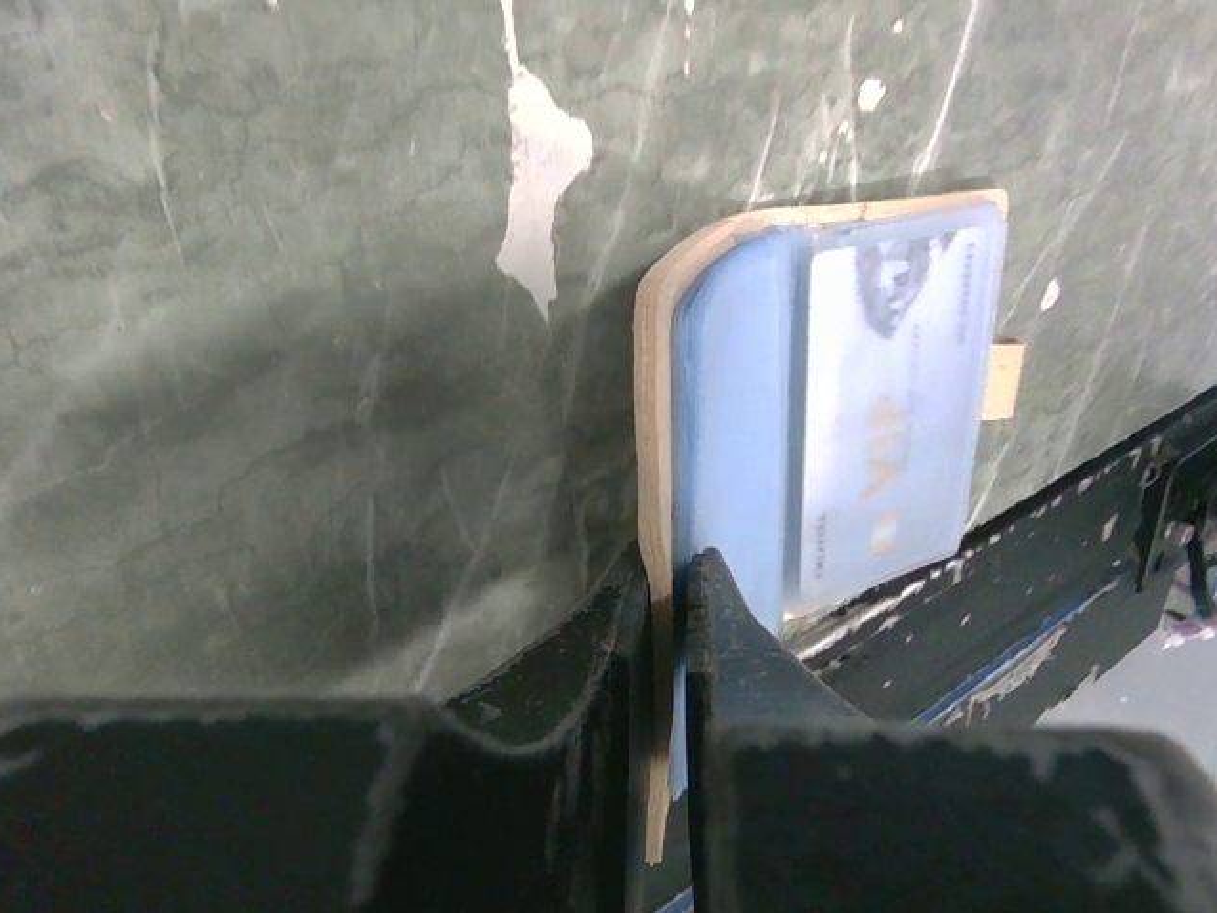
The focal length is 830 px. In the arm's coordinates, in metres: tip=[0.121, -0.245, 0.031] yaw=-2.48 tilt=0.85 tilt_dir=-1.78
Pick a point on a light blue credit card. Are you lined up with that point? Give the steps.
Light blue credit card: at (889, 411)
Spot straight below the gripper: (595, 512)
Gap right in the picture ≈ 0.077 m
Gap up in the picture ≈ 0.009 m
Picture right, in the arm's axes = (cos(yaw), sin(yaw)) = (cos(-2.48), sin(-2.48)) = (-0.789, -0.614)
Picture up, in the arm's axes = (-sin(yaw), cos(yaw)) = (0.614, -0.789)
Move = gap right × picture right + gap up × picture up = 0.077 × (-0.789, -0.614) + 0.009 × (0.614, -0.789) = (-0.055, -0.054) m
Goal = tip + move = (0.121, -0.245) + (-0.055, -0.054) = (0.066, -0.299) m
Distance to move = √((-0.055)² + (-0.054)²) = 0.077 m
Lined up (within 0.02 m)? 0.077 ≥ 0.02, so no
